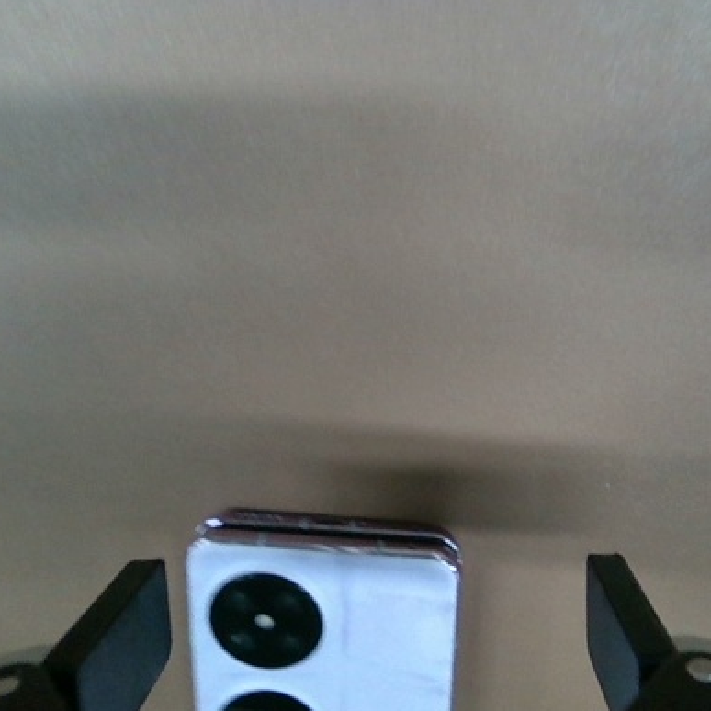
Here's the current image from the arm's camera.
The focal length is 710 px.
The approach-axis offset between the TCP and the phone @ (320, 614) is 2cm.
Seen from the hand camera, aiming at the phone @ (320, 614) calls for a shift down.
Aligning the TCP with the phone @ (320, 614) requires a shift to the left.
